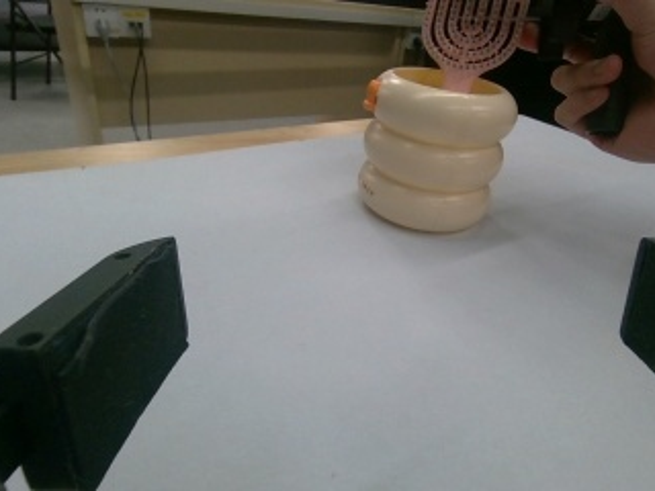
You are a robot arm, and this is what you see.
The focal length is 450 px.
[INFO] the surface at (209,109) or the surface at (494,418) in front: surface at (494,418)
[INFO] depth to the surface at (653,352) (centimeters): 8
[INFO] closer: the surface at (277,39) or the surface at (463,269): surface at (463,269)
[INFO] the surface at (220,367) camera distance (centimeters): 20
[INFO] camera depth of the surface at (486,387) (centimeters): 20
